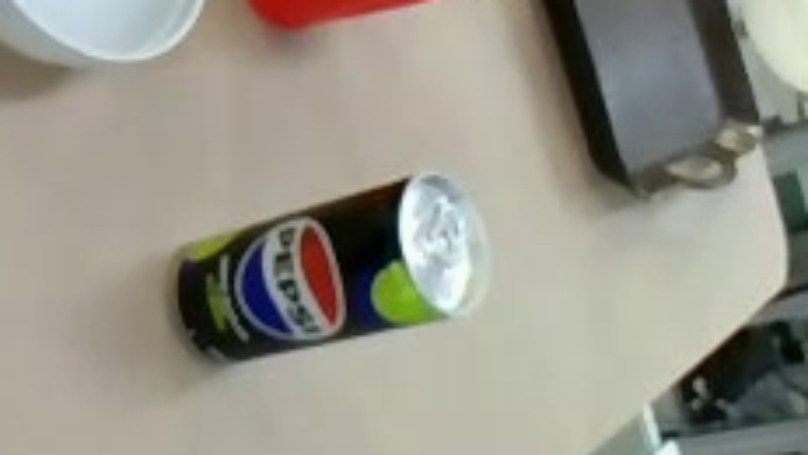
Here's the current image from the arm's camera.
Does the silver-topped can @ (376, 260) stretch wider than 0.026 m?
yes

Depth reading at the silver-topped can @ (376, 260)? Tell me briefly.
Roughly 0.431 m from the viewpoint.

